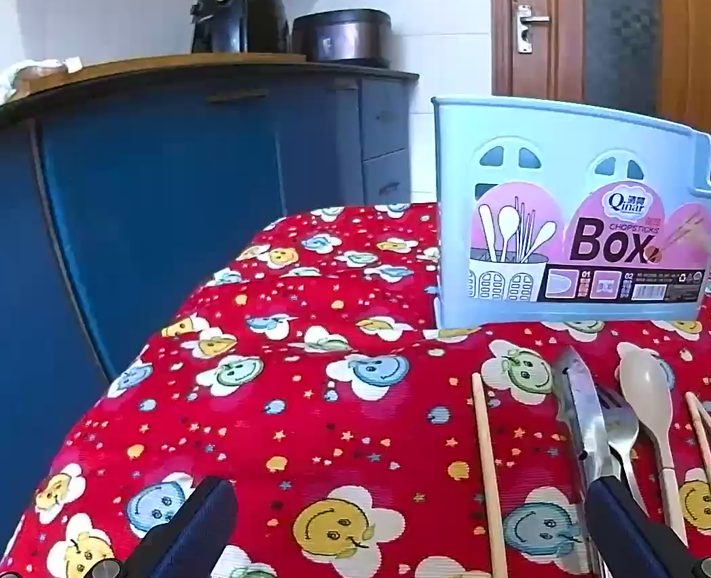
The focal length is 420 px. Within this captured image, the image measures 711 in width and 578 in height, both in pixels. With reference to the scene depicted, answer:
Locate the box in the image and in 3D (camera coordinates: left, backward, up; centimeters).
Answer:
(573,233), at (-11.4, -20.1, 3.3)

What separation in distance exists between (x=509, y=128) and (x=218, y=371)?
19.5cm

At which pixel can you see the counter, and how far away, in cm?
(288,437), 17.3 cm

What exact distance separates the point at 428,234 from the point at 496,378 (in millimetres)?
246

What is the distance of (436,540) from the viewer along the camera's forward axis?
0.393 feet

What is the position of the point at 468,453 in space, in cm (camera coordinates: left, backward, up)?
(-4.6, -15.7, -6.7)

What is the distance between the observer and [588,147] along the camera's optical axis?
0.182 m

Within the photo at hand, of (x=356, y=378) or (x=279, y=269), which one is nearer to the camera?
(x=356, y=378)

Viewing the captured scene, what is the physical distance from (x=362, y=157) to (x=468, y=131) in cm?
97.5

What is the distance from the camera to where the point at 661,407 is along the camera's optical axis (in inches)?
5.88

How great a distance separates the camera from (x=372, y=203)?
48.04 inches

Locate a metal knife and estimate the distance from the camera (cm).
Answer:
[580,417], 14.7 cm

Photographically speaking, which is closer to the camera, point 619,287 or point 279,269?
point 619,287

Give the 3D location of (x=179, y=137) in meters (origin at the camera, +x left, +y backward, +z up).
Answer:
(0.264, -0.560, 0.231)

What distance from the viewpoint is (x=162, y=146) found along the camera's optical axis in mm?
534

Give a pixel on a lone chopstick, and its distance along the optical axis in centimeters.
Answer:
(495, 539), 11.3 centimeters

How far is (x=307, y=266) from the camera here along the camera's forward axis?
36.9cm

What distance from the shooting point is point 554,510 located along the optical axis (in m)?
0.124

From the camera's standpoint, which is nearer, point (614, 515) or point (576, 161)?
point (614, 515)

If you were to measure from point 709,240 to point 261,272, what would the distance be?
35.1 centimetres

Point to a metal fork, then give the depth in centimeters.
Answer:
(617, 430), 14.0 centimeters

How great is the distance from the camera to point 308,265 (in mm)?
373

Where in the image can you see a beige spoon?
(648, 390)
